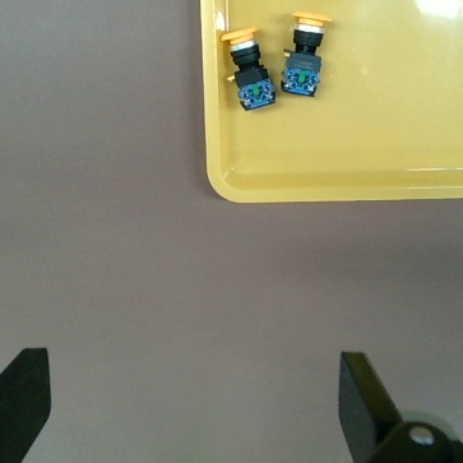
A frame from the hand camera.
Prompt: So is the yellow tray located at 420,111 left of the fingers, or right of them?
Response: Right.

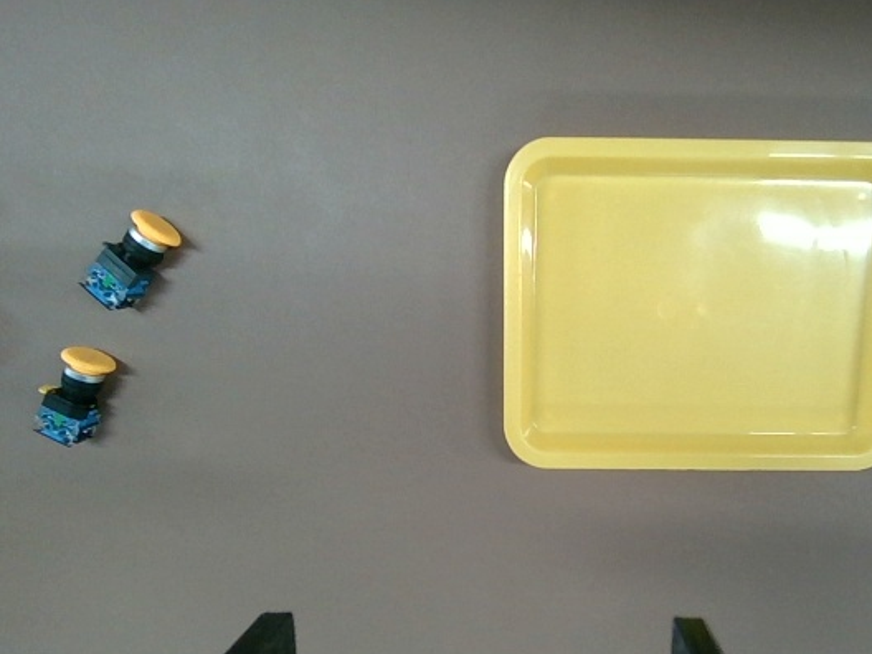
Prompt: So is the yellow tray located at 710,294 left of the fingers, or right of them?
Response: Right.

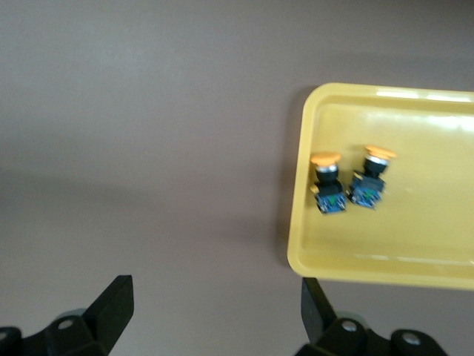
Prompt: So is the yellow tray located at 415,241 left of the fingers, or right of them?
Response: Right.

